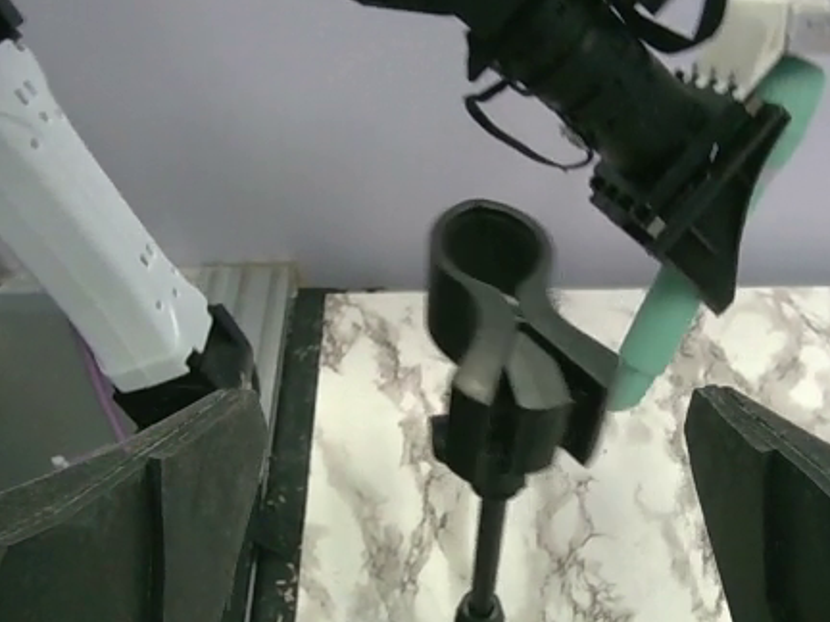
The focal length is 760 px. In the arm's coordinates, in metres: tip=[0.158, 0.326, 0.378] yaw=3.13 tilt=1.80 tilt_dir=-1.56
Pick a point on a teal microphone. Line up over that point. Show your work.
Teal microphone: at (667, 311)
Spot straight below the gripper: below the picture
Error right in the picture ≈ 0.120 m
Error up in the picture ≈ 0.249 m
Picture right, in the arm's axes = (cos(yaw), sin(yaw)) = (cos(3.13), sin(3.13)) = (-1.000, 0.012)
Picture up, in the arm's axes = (-sin(yaw), cos(yaw)) = (-0.012, -1.000)
Move = error right × picture right + error up × picture up = 0.120 × (-1.000, 0.012) + 0.249 × (-0.012, -1.000) = (-0.123, -0.248) m
Target = tip + move = (0.158, 0.326) + (-0.123, -0.248) = (0.035, 0.078) m
Distance to move = √((-0.123)² + (-0.248)²) = 0.277 m
Lined up to begin with (within 0.02 m)? 0.277 ≥ 0.02, so no
